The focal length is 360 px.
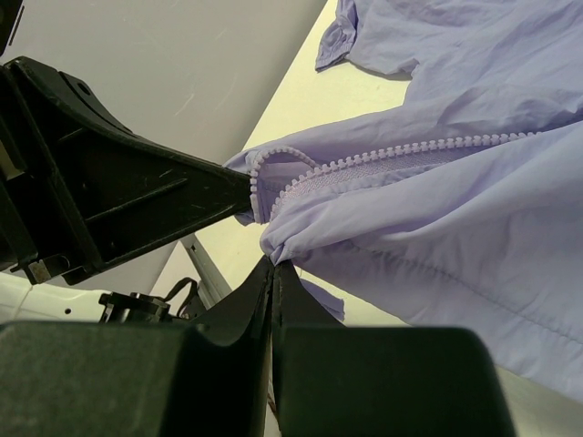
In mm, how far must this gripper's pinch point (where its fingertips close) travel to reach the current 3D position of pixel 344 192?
42

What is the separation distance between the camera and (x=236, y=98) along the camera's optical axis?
29.51 inches

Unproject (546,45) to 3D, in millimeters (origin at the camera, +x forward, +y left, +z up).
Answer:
(295, -213, 150)

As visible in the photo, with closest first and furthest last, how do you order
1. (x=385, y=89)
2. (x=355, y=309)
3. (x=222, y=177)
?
(x=222, y=177) < (x=355, y=309) < (x=385, y=89)

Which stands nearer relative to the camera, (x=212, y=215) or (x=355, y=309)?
(x=212, y=215)

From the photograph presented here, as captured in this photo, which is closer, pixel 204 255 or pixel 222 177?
pixel 222 177

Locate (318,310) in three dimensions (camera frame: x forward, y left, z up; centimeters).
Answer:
(8.8, -0.7, -2.2)

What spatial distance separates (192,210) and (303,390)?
0.504 ft

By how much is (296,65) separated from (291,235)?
65.6cm

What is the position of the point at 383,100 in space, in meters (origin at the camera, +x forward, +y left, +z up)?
(0.445, -0.115, 0.154)

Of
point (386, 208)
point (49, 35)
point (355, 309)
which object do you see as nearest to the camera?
point (386, 208)

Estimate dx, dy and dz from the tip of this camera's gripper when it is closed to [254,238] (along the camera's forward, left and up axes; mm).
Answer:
(401, 51, -5)

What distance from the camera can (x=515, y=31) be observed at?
0.32 metres

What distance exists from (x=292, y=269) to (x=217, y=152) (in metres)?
0.68

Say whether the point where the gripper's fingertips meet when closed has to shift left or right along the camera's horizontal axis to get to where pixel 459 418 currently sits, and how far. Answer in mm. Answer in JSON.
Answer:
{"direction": "right", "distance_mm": 20}

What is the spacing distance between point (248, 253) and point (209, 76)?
15.41 inches

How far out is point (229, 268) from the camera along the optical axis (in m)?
0.57

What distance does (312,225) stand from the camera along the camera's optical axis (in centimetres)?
14.1

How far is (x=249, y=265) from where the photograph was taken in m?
0.53

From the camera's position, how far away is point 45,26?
0.57 metres

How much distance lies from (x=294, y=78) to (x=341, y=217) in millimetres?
618

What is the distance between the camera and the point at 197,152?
2.451 ft

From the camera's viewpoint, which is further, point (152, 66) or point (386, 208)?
point (152, 66)

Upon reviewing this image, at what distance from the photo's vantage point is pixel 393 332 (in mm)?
33

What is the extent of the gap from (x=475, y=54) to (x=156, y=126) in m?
0.57

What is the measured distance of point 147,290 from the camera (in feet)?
2.59

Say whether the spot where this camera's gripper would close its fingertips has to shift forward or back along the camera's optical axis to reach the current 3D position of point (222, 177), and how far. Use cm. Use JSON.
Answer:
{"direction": "forward", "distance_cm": 2.3}
